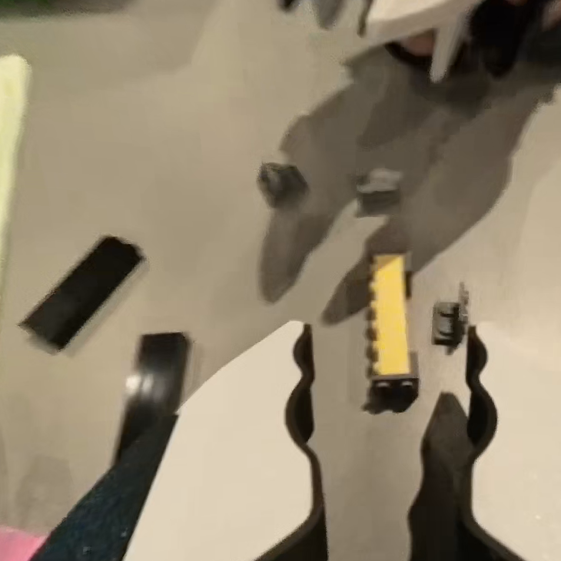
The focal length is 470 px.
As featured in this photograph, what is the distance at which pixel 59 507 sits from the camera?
0.549 ft

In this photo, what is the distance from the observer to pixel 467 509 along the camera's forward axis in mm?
64

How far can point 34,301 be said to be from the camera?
0.223 metres

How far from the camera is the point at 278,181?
0.718 feet

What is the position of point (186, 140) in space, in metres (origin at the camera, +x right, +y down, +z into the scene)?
(-0.041, -0.064, 0.261)

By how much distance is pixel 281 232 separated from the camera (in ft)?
0.705

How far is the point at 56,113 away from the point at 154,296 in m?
0.135

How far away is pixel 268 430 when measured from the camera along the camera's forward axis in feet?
0.289

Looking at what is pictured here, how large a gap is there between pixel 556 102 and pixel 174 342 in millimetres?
207

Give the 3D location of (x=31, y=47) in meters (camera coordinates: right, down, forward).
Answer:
(-0.131, -0.125, 0.334)

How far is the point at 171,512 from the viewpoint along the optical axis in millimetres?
74

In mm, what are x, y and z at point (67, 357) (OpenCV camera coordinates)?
(-78, 32, 202)

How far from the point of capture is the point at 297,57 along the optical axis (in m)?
0.282

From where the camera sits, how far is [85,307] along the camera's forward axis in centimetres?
20.7
